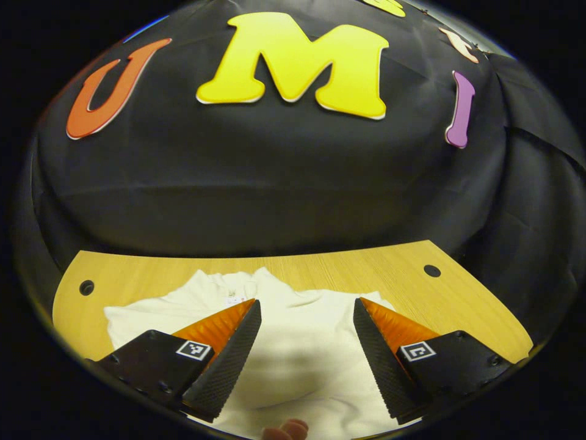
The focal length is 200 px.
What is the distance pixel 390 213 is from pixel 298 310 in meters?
0.36

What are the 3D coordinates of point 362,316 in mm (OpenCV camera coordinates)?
(49, 79, 118)

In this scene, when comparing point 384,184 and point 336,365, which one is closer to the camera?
point 336,365

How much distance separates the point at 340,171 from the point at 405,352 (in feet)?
1.22

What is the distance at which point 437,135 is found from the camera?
1.189 ft

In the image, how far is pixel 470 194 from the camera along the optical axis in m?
0.50

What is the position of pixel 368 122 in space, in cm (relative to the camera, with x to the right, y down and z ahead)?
(14.7, -22.8, 33.1)

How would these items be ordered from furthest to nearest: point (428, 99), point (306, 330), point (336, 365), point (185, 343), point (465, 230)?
point (465, 230)
point (428, 99)
point (306, 330)
point (336, 365)
point (185, 343)

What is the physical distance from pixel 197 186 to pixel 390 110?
0.44 metres

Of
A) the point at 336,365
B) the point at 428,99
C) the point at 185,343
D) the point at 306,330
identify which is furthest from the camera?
the point at 428,99

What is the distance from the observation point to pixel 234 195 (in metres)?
0.37

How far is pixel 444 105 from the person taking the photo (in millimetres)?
313

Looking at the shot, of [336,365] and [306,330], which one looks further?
[306,330]

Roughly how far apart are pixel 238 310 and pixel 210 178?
0.971ft

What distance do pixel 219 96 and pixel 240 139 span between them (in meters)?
0.11

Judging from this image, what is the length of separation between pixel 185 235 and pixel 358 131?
0.44m

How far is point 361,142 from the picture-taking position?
350 millimetres

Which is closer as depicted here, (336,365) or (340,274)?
(336,365)

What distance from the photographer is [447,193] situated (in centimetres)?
47.5

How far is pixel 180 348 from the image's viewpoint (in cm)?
6.1

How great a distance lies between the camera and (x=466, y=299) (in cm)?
28.2

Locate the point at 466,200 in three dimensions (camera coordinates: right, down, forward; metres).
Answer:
(0.644, -0.092, 0.512)

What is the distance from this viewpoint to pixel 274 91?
277 mm
